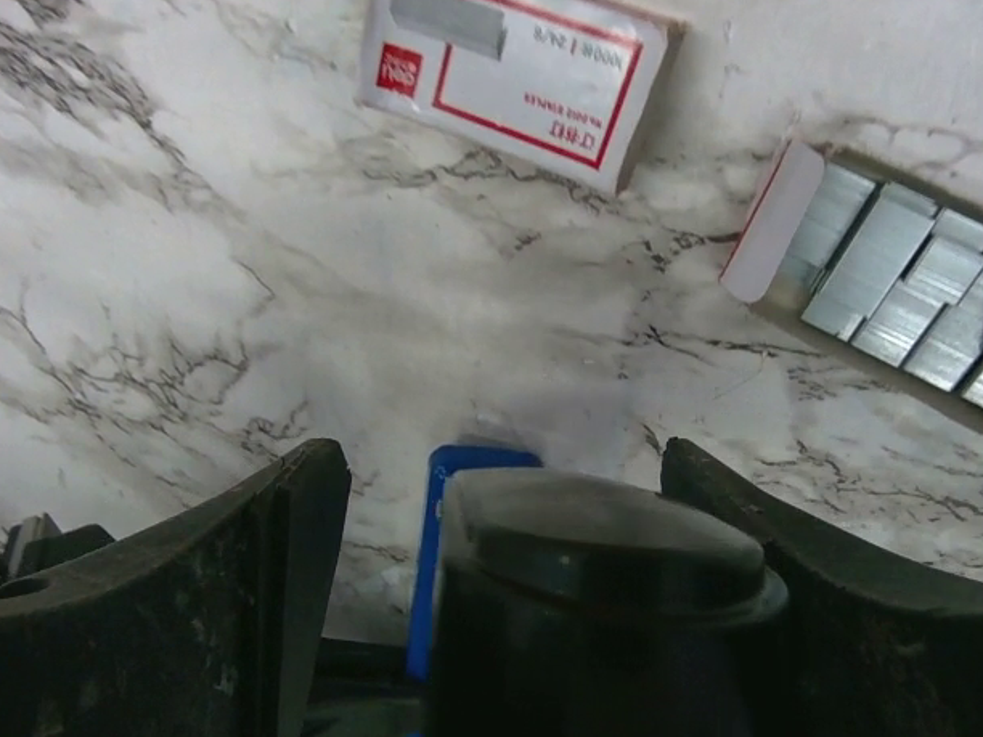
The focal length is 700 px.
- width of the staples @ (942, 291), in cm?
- 1.2cm wide.
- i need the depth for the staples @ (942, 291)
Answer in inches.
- The staples @ (942, 291) sits about 5.8in away.
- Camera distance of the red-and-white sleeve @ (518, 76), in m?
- I'd estimate 0.152m.
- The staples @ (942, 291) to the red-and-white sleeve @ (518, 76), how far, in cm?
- Looks like 10.2cm.
